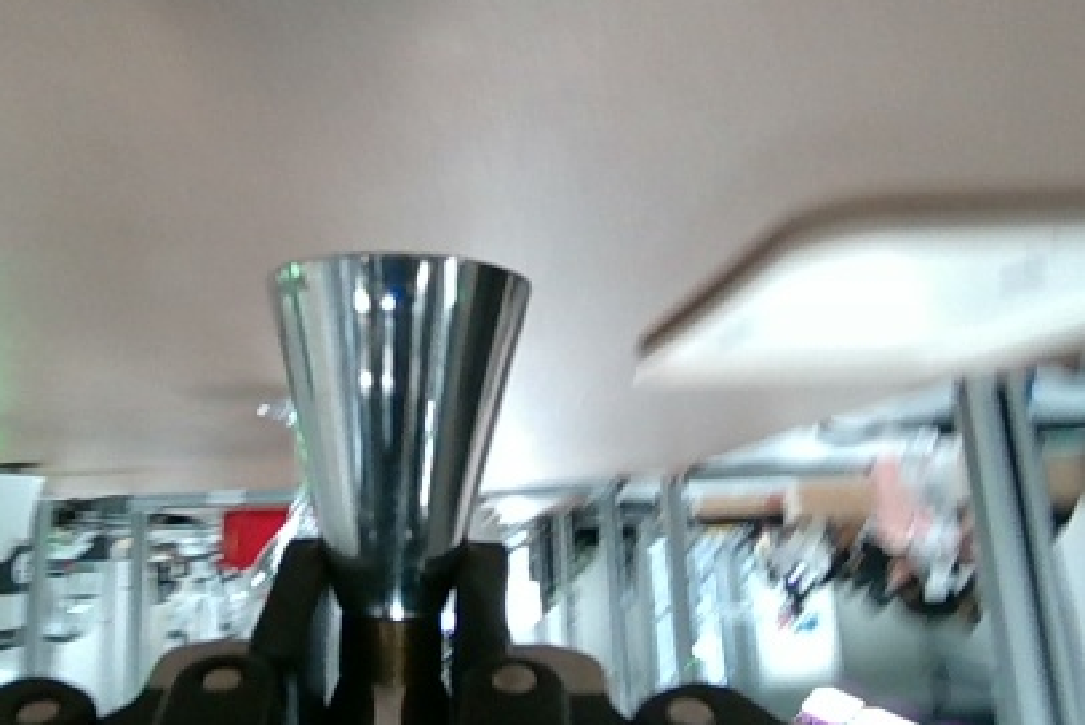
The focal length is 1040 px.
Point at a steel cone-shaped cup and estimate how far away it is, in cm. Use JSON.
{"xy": [399, 343], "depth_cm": 13.8}
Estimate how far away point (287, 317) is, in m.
0.15
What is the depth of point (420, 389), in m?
0.14
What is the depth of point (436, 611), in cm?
14.0
